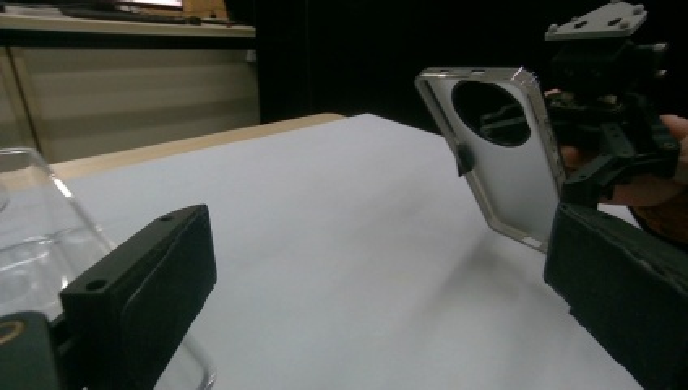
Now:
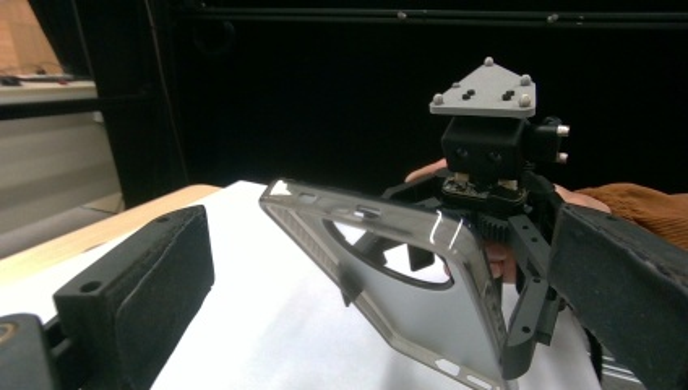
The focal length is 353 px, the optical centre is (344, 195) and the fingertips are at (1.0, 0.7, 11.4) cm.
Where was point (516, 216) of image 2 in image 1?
[608, 123]
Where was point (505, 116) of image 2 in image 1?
[606, 36]
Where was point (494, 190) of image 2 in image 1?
[592, 104]
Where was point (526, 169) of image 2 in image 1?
[630, 91]
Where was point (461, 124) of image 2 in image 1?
[570, 49]
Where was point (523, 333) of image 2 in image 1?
[580, 178]
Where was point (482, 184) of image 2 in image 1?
[584, 99]
